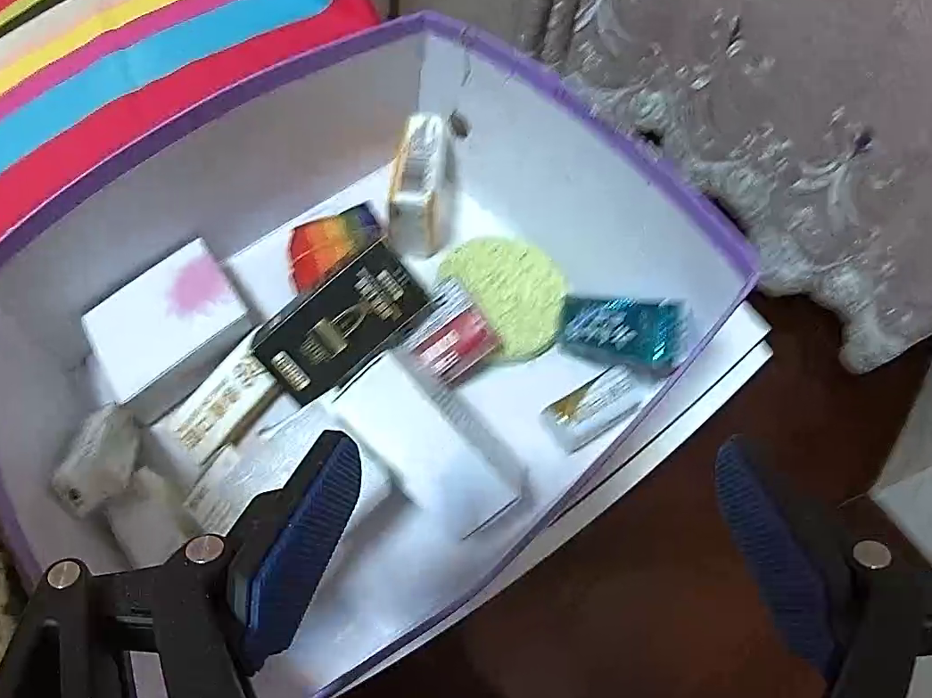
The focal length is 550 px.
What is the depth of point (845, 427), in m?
0.871
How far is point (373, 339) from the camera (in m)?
0.245
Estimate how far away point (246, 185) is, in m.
0.280
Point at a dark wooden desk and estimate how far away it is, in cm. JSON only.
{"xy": [688, 610], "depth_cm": 69.4}
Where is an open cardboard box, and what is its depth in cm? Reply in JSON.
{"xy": [617, 146], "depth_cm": 25.8}
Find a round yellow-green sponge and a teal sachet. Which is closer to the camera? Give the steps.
Round yellow-green sponge: at (506, 293), depth ≈ 31.0 cm
Teal sachet: at (626, 333), depth ≈ 26.8 cm
Depths: 26.8 < 31.0
Closer to the camera: teal sachet
